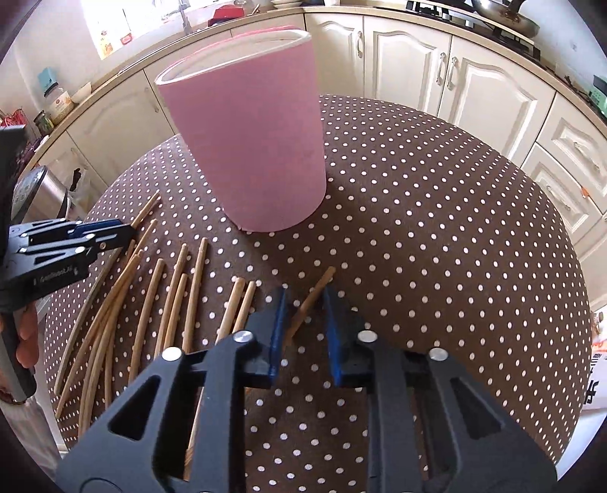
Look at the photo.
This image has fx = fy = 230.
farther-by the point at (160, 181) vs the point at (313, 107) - 9.8 centimetres.
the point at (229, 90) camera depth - 7.1 centimetres.
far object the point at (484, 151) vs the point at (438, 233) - The point at (484, 151).
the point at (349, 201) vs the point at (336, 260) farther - The point at (349, 201).
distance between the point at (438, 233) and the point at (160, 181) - 24.4 centimetres.
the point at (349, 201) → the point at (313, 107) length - 7.3 centimetres.
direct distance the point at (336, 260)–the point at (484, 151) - 18.9 centimetres.
